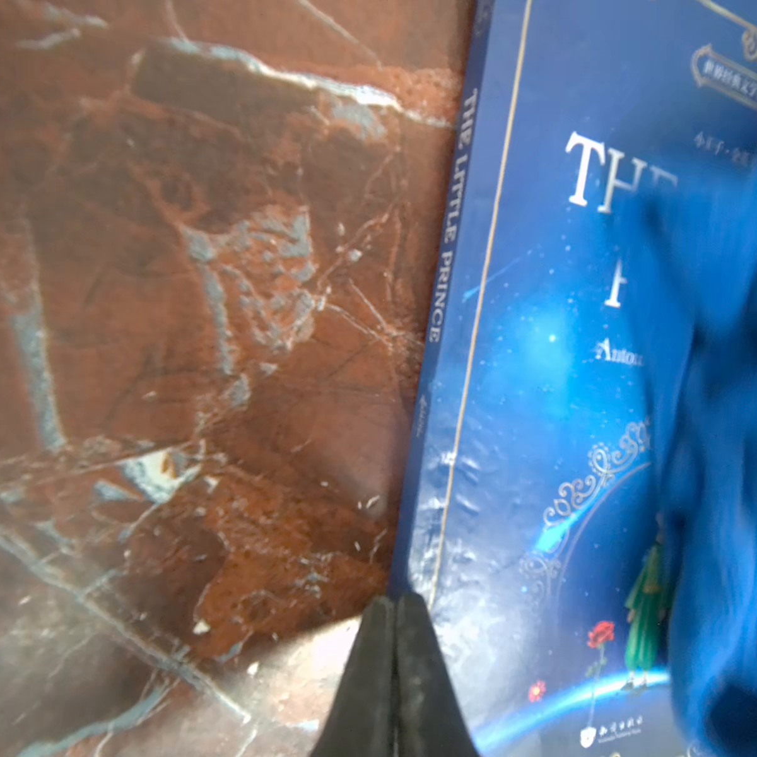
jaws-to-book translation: Right 5.1 cm, then up 9.9 cm, then forward 5.7 cm
